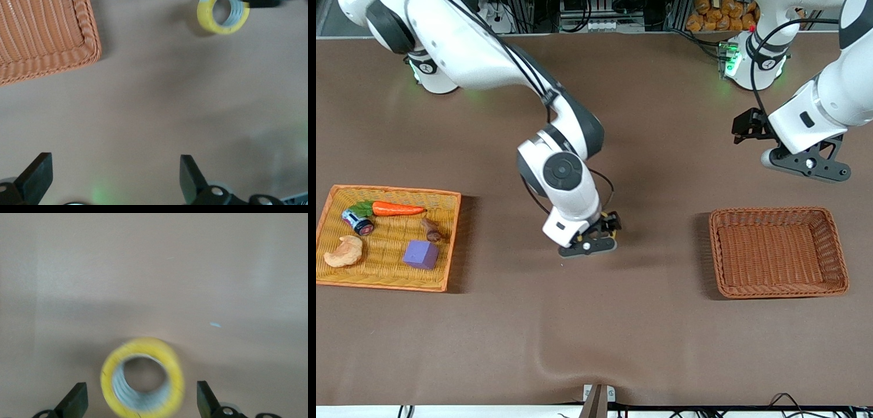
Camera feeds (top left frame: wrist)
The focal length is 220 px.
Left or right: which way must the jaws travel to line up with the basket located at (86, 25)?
Left.
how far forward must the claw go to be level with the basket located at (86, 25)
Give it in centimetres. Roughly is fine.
33 cm.
